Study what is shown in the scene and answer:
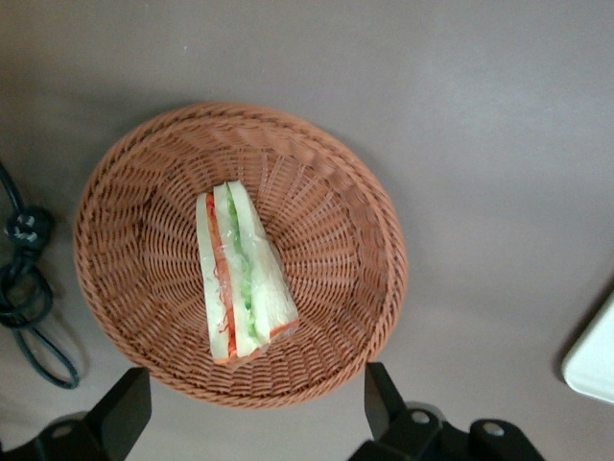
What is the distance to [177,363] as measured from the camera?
1.234 ft

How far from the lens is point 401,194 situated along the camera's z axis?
1.139 ft

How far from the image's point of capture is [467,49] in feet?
0.993

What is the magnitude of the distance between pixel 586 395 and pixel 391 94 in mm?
388

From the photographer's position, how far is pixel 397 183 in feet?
1.128

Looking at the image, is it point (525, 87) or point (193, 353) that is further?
point (193, 353)

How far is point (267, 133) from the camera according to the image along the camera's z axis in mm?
292

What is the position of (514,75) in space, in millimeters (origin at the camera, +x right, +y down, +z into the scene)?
(171, -133, 308)

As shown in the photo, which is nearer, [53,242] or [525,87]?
[525,87]

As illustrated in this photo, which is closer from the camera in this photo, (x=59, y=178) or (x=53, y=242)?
(x=59, y=178)

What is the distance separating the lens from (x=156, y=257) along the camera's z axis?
14.47 inches

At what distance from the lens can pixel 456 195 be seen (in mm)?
345

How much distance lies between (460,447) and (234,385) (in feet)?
1.050

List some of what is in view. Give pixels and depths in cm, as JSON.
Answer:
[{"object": "basket", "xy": [331, 216], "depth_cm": 34.4}, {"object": "sandwich", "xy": [241, 279], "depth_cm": 28.1}]

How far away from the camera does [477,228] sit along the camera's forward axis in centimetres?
35.5

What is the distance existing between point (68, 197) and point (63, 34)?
0.476 ft

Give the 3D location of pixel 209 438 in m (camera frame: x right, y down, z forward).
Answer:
(-0.127, 0.257, 0.469)

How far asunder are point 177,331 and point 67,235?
149mm
